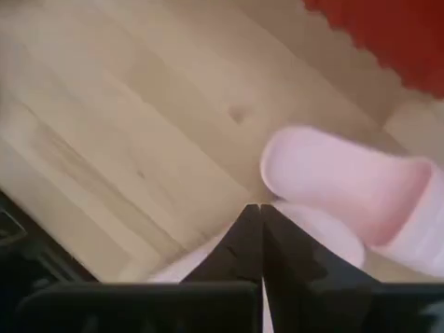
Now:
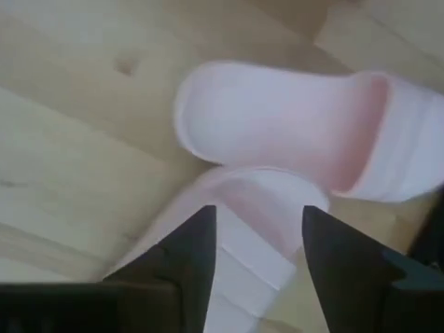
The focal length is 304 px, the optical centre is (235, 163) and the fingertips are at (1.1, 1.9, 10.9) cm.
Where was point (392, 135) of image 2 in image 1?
[431, 211]
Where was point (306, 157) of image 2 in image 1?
[355, 212]
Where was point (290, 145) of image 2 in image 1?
[344, 199]
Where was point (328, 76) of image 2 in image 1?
[384, 154]
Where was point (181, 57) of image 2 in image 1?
[277, 116]
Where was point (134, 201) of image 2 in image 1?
[215, 209]
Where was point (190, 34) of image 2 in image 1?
[288, 102]
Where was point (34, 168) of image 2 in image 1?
[158, 168]
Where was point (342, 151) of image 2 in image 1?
[386, 215]
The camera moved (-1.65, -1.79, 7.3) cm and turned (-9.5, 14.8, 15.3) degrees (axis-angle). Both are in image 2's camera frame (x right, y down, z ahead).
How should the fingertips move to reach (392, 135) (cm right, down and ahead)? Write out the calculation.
In image 1: (431, 211)
Lens distortion: small
With the camera's turn undone = (431, 211) rotated by (9.5, -14.8, -15.3) degrees = (333, 121)
Disparity in x = 333 - 392 = -59 px
Pixels from centre = 333 - 235 = 98 px
Depth = (focal length * move right - pixels from centre * move ahead) / disparity = (304 * (-1.65) - 98 * 7.3) / (-59) = (-501.6 - 715.4) / (-59) = -1217 / (-59) = 20.6 cm
Right of the camera = (x - centre x) * depth / focal length = (392 - 235) * 20.6 / 304 = 10.6 cm
Down from the camera = (y - centre y) * depth / focal length = (135 - 163) * 20.6 / 304 = -1.9 cm
From the fingertips = (right, down, depth) - fingertips = (10.6, -1.9, 20.6) - (1.1, 1.9, 10.9) = (9.5, -3.8, 9.7) cm
Between the fingers? no
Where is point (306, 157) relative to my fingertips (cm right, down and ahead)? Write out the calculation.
In image 1: (355, 212)
Lens distortion: small
With the camera's turn undone = (355, 212) rotated by (9.5, -14.8, -15.3) degrees = (273, 139)
Disparity in x = 273 - 306 = -33 px
Pixels from centre = 273 - 235 = 38 px
Depth = (focal length * move right - pixels from centre * move ahead) / disparity = (304 * (-1.65) - 38 * 7.3) / (-33) = (-501.6 - 277.4) / (-33) = -779 / (-33) = 23.6 cm
Right of the camera = (x - centre x) * depth / focal length = (306 - 235) * 23.6 / 304 = 5.5 cm
Down from the camera = (y - centre y) * depth / focal length = (157 - 163) * 23.6 / 304 = -0.5 cm
From the fingertips = (right, down, depth) - fingertips = (5.5, -0.5, 23.6) - (1.1, 1.9, 10.9) = (4.4, -2.4, 12.7) cm
Between the fingers? no
